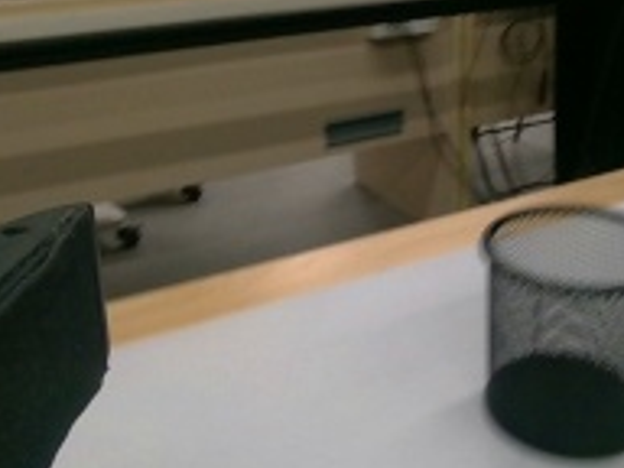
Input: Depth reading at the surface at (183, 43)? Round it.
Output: 4 feet.
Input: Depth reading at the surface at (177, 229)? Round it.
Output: 7 feet.
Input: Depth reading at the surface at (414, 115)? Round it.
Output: 6 feet.
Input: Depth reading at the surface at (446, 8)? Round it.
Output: 4 feet.
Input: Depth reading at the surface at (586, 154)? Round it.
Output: 5 feet.
